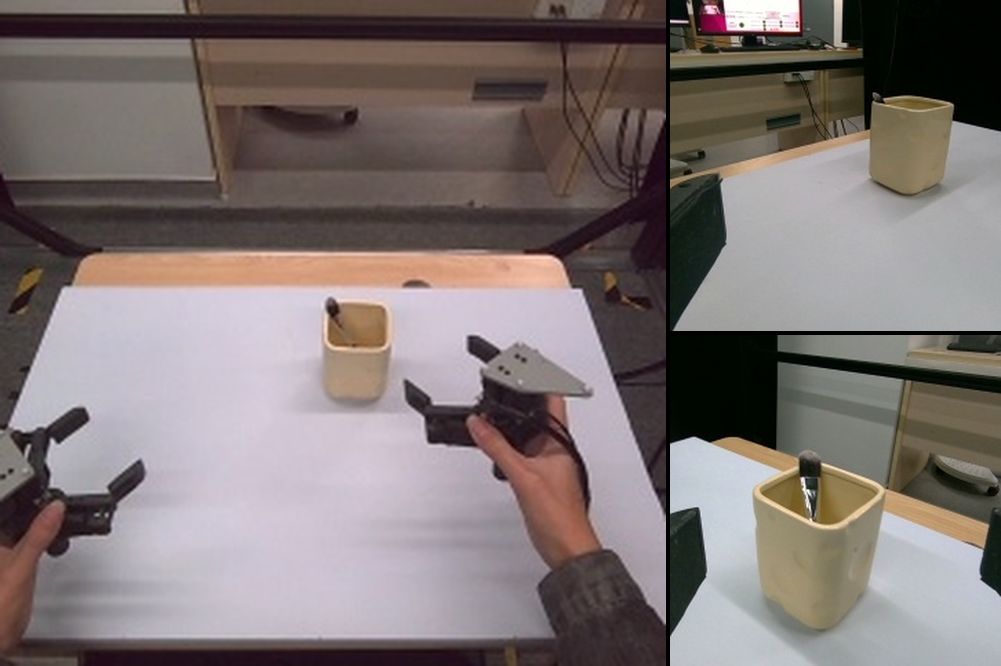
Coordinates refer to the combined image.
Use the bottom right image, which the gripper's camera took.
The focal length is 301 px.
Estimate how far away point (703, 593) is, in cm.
27.4
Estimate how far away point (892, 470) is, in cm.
155.0
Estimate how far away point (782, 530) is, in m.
0.207
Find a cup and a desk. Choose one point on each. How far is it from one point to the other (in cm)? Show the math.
Cup: pixel (816, 542), depth ~ 19.2 cm
Desk: pixel (1000, 411), depth ~ 116.1 cm
Difference in the image plane ~ 81.0 cm
Depth difference = 116.1 - 19.2 = 96.9 cm
Total distance = sqrt(difference in the image plane**2 + depth difference**2) = sqrt(81.0**2 + 96.9**2) = 126.3 cm
